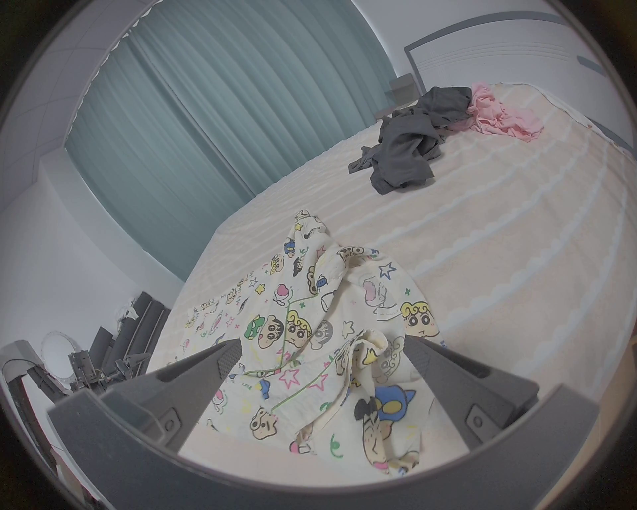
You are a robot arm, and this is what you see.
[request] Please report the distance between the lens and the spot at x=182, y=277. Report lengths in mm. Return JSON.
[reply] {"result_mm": 2030}
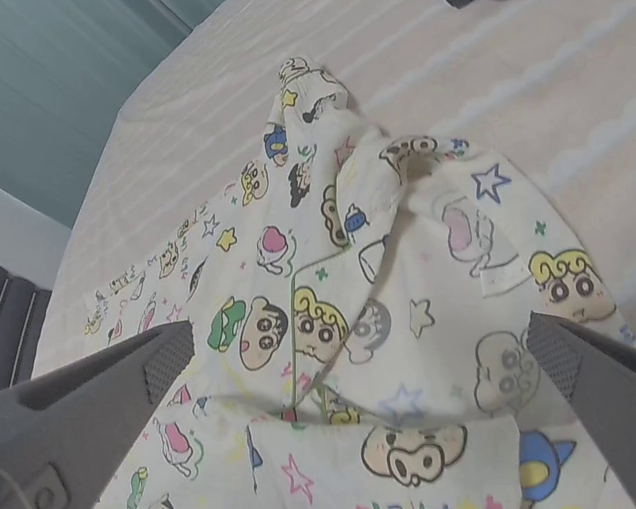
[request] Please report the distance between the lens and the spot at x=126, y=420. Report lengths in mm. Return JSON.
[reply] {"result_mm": 74}
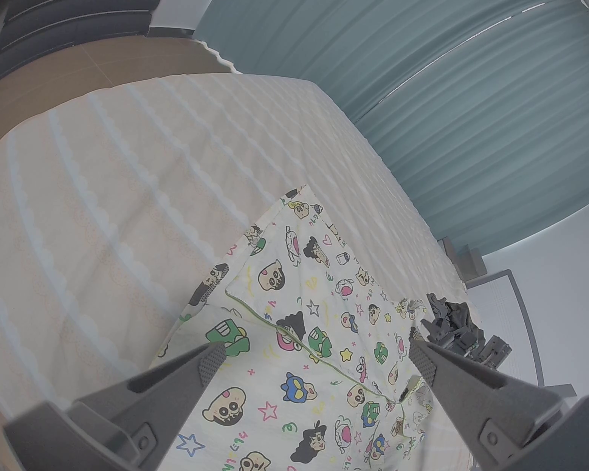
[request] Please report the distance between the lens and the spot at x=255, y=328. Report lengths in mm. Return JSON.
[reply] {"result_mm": 215}
